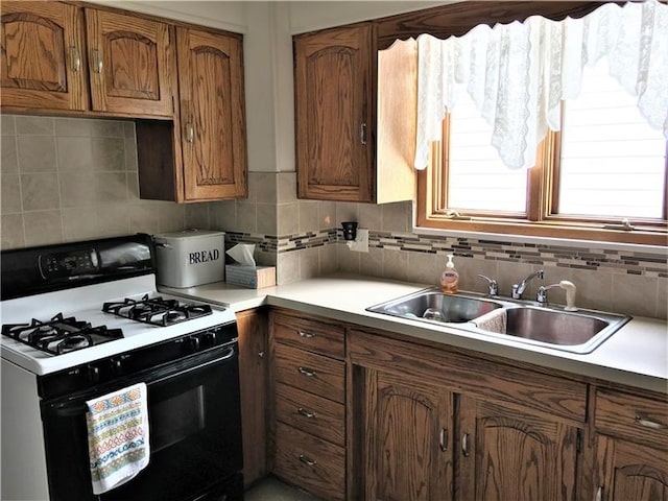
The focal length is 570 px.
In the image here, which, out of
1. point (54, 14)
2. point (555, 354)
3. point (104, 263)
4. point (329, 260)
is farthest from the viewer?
point (329, 260)

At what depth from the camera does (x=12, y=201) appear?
2.26m

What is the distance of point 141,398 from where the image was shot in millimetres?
1961

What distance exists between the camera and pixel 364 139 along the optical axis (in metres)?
2.45

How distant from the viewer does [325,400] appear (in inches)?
93.9

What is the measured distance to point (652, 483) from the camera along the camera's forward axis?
1.61m

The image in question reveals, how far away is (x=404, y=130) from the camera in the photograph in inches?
101

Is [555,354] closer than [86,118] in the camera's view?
Yes

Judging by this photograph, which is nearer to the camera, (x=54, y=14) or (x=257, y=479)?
(x=54, y=14)

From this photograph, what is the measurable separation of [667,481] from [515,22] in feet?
5.08

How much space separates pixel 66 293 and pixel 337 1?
1.66 m

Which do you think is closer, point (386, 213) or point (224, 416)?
point (224, 416)

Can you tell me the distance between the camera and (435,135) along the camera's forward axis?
258 cm

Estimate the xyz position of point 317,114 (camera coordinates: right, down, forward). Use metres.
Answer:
(-0.07, -0.62, 2.59)

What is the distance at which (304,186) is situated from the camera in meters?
2.69

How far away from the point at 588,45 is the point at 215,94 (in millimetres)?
1547

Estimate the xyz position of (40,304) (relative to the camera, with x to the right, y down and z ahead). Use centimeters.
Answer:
(-116, 21, 226)

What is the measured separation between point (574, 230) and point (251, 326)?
1.39 meters

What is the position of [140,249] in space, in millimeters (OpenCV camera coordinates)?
(-881, -2, 2604)

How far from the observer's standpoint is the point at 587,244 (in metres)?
2.18

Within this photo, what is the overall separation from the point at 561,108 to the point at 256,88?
52.5 inches

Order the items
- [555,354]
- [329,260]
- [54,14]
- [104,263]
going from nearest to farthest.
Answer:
1. [555,354]
2. [54,14]
3. [104,263]
4. [329,260]

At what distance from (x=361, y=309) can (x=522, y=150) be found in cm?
89
